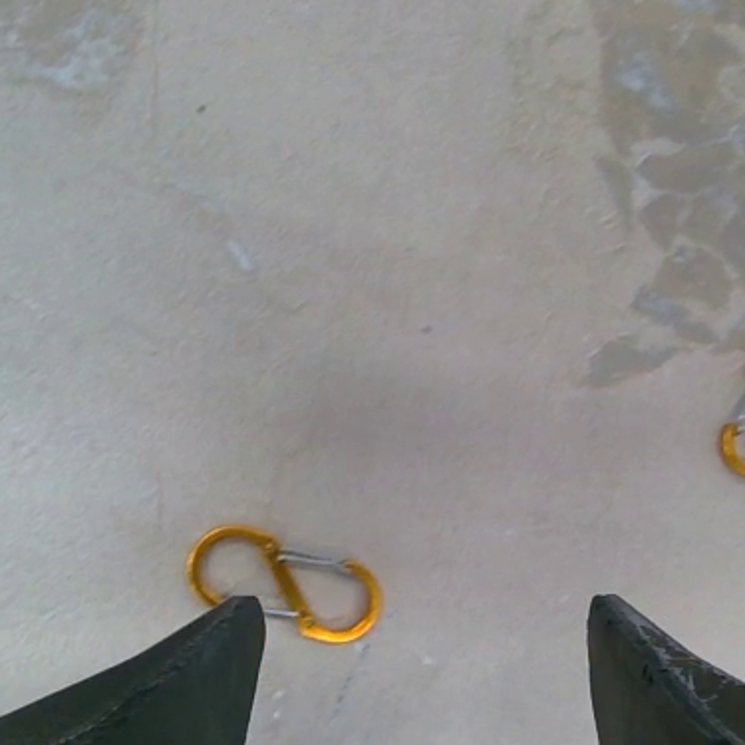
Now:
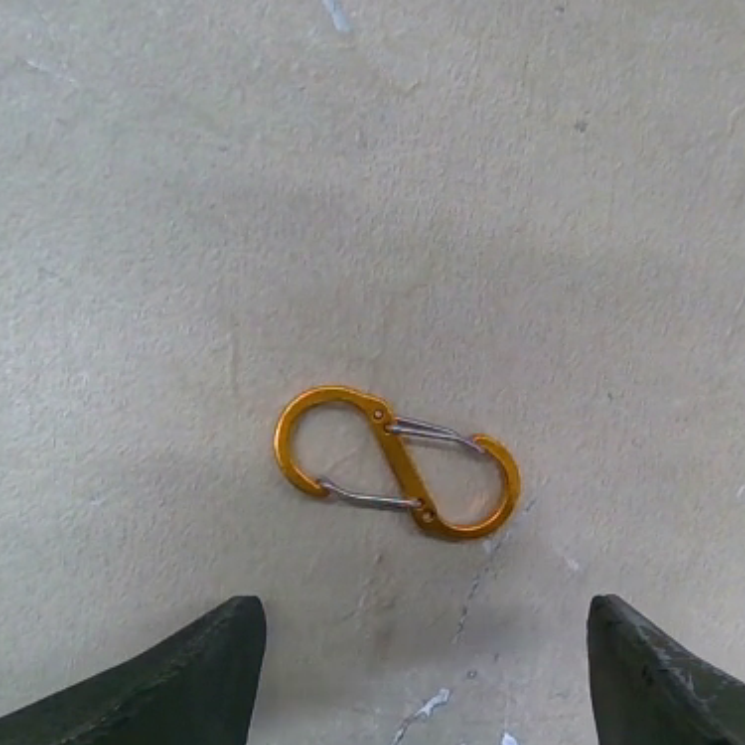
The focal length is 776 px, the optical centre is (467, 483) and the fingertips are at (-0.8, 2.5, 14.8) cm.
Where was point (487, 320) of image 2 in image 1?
[356, 474]
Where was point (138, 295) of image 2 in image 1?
[86, 459]
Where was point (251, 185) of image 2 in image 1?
[175, 379]
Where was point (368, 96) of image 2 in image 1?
[265, 313]
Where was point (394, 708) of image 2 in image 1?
out of view
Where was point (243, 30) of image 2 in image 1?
[173, 271]
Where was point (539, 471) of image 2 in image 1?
[399, 587]
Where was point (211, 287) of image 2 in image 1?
[143, 452]
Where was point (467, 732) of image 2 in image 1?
out of view
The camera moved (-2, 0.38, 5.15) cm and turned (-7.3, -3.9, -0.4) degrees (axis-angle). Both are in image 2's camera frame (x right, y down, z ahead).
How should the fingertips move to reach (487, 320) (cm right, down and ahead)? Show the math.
Same point in image 1: (356, 474)
Lens distortion: small
With the camera's turn undone = (356, 474) rotated by (7.3, 3.9, 0.4) degrees = (409, 374)
Shift in x = 409 − 487 = -78 px
Pixels from centre = 409 − 467 = -58 px
Depth = (focal length × move right − pixels from centre × move ahead) ÷ shift = (776 × (-2) − (-58) × 5.15) ÷ (-78) = (-1552 − (-298.7)) ÷ (-78) = -1253.3 ÷ (-78) = 16.1 cm
Right of the camera = (x − centre x) × depth ÷ focal length = (487 − 467) × 16.1 ÷ 776 = 0.4 cm
Down from the camera = (y − centre y) × depth ÷ focal length = (320 − 483) × 16.1 ÷ 776 = -3.4 cm
Offset = (right, down, depth) − fingertips = (0.4, -3.4, 16.1) − (-0.8, 2.5, 14.8) = (1.2, -5.9, 1.3) cm
Between the fingers? no
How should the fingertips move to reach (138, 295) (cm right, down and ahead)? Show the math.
Same point in image 1: (86, 459)
Lens distortion: small
With the camera's turn undone = (86, 459) rotated by (7.3, 3.9, 0.4) degrees = (146, 359)
Shift in y = 359 − 295 = 64 px
Pixels from centre = 359 − 483 = -124 px
Depth = (focal length × move down − pixels from centre × move ahead) ÷ shift = (776 × 0.38 − (-124) × 5.15) ÷ 64 = (294.88 − (-638.6)) ÷ 64 = 933.48 ÷ 64 = 14.6 cm
Right of the camera = (x − centre x) × depth ÷ focal length = (138 − 467) × 14.6 ÷ 776 = -6.2 cm
Down from the camera = (y − centre y) × depth ÷ focal length = (295 − 483) × 14.6 ÷ 776 = -3.5 cm
Offset = (right, down, depth) − fingertips = (-6.2, -3.5, 14.6) − (-0.8, 2.5, 14.8) = (-5.4, -6.0, -0.2) cm
Between the fingers? no
